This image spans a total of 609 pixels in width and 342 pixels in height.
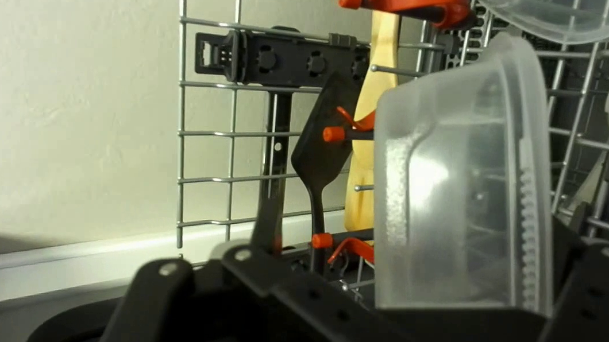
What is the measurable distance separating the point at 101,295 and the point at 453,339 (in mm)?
375

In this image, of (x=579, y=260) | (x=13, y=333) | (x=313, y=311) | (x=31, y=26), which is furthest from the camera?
(x=31, y=26)

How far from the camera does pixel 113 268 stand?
416 mm

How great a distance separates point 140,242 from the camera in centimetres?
46.8

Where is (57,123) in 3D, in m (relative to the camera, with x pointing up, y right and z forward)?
(0.047, -0.239, 0.416)

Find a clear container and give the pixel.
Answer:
(578, 6)

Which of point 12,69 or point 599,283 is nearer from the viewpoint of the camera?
point 599,283

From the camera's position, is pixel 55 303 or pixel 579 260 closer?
pixel 579 260

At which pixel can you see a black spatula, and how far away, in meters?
(314, 155), 0.379 meters

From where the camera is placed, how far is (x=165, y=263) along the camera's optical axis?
0.361 feet

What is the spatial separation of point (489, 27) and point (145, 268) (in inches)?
11.19

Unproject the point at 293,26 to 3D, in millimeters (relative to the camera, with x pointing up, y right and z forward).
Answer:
(172, -13, 500)

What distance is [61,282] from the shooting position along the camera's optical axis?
38.7 cm

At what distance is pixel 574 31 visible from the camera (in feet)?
0.65

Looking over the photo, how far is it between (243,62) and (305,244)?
19.3 centimetres

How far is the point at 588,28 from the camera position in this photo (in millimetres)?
192

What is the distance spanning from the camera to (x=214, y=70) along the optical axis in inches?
13.43

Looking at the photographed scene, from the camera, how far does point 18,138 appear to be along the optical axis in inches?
15.88

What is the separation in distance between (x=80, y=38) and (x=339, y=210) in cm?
31.0

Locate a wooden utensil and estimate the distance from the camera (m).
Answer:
(362, 173), 0.407 m
